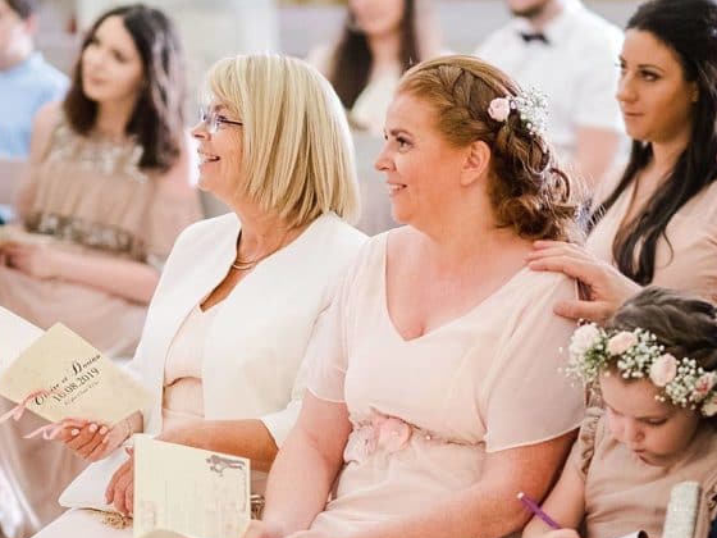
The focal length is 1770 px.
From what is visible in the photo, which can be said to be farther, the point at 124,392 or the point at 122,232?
the point at 122,232

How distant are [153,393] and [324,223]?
18.3 inches

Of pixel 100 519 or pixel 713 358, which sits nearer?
pixel 713 358

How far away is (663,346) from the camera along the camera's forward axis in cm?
260

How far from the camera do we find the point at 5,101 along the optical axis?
7.62 m

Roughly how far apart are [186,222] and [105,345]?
0.45 meters

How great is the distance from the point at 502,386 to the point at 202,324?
2.55 ft

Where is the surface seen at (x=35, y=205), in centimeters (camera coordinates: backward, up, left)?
(-554, 20, 101)

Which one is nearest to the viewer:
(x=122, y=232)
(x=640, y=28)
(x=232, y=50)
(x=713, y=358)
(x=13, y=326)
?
(x=713, y=358)

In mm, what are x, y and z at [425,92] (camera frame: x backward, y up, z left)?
(-2979, 294, -112)

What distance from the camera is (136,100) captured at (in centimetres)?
547

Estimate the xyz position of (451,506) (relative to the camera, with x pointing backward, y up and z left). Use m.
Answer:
(-2.82, -0.38, -0.15)

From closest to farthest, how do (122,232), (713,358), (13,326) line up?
(713,358) < (13,326) < (122,232)

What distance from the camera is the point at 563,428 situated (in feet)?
9.40

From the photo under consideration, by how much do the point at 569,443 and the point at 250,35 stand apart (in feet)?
16.3

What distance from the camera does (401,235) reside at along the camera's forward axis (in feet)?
10.4

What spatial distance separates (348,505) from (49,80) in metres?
5.06

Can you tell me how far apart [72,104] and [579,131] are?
179 cm

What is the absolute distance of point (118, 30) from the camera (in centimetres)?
546

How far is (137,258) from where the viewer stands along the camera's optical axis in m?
5.39

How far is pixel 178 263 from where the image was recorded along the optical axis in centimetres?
356

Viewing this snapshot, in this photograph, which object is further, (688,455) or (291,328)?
(291,328)

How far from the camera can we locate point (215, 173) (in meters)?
3.37
